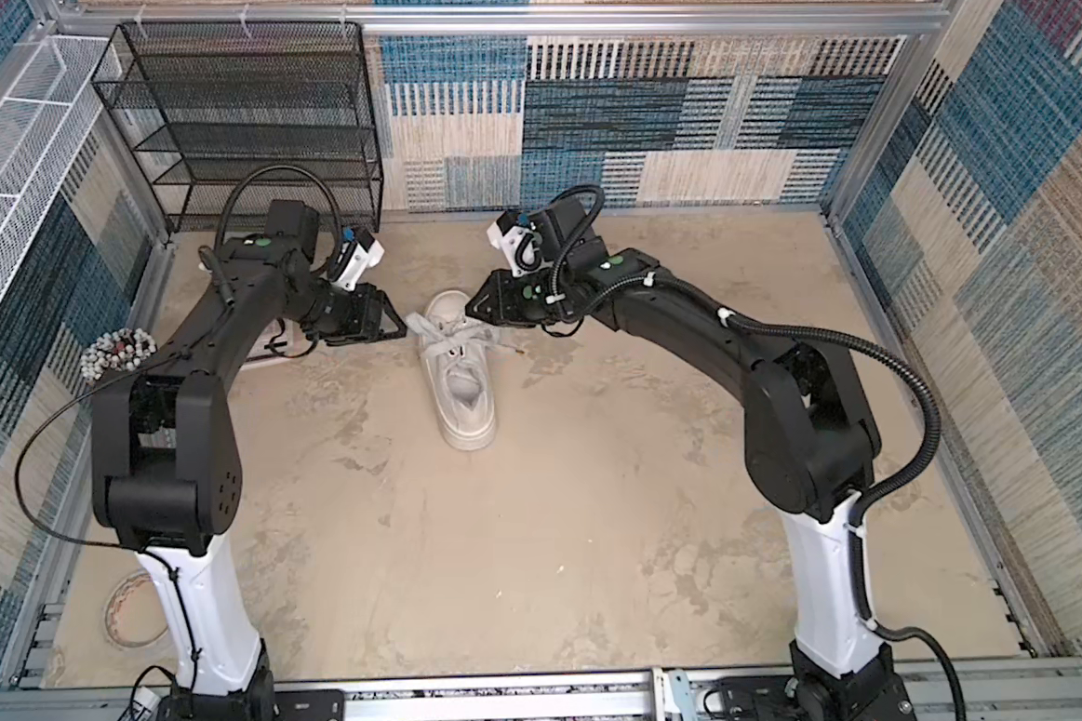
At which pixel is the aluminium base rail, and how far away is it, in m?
(981, 717), 0.752 m
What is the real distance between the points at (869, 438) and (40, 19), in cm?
107.0
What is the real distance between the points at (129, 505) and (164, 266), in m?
0.761
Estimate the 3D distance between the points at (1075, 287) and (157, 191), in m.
1.280
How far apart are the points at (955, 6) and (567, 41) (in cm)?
51.1
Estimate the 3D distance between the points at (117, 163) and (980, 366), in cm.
128.2
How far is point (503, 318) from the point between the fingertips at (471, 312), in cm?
11.3
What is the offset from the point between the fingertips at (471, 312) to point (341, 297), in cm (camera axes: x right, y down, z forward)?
-15.1, -2.2, -11.3
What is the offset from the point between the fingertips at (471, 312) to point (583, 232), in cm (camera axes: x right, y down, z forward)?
12.4, -9.4, -16.8
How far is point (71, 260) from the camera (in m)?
0.999
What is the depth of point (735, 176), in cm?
122.0
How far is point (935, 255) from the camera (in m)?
1.019
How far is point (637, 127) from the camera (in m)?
1.142
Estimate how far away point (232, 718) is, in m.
0.648
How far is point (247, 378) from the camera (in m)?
1.009
